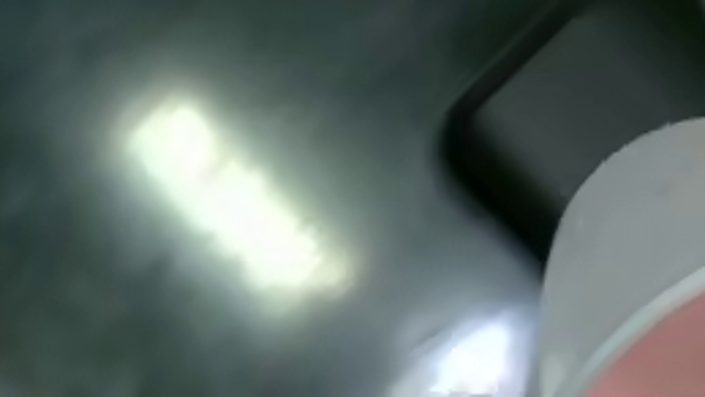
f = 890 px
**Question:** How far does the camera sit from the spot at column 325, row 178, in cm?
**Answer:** 33.4

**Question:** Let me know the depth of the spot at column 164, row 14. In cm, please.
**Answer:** 33.3

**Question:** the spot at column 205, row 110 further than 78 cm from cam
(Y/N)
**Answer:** N

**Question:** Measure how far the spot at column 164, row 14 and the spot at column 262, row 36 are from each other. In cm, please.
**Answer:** 3.7

